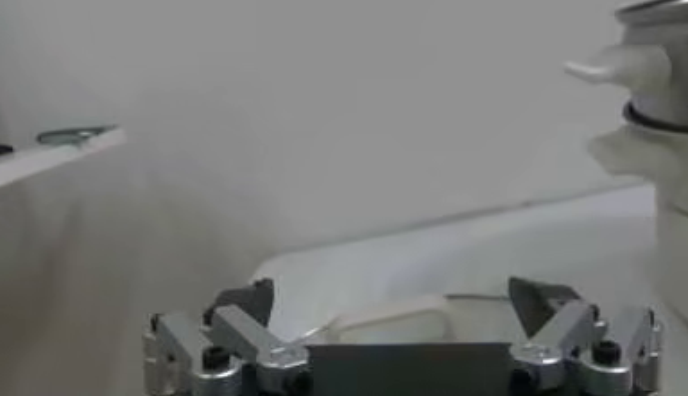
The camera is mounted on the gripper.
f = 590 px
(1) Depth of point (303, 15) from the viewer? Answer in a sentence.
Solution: Seen from the camera, point (303, 15) lies at a depth of 70.7 cm.
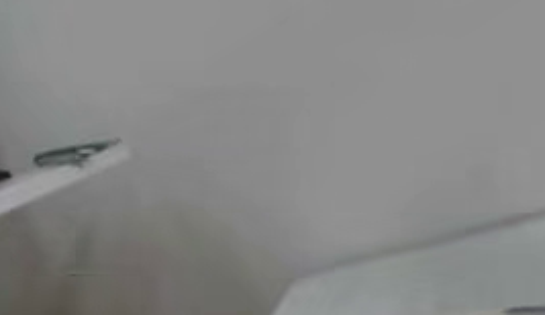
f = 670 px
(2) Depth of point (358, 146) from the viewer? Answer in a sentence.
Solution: Seen from the camera, point (358, 146) lies at a depth of 73.9 cm.
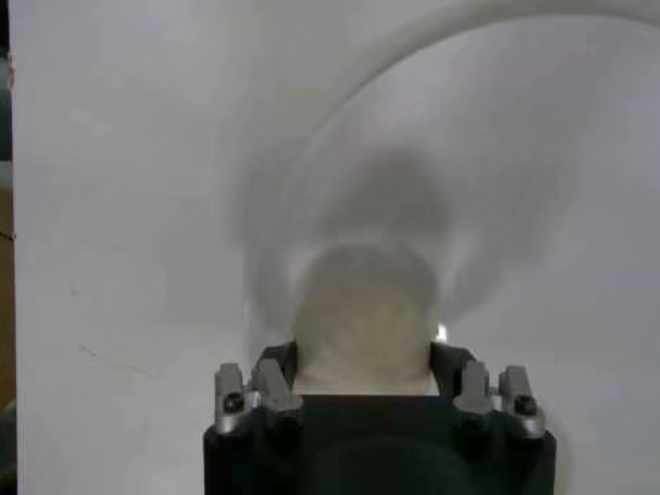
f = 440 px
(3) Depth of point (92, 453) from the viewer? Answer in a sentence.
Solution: Seen from the camera, point (92, 453) lies at a depth of 26.8 cm.
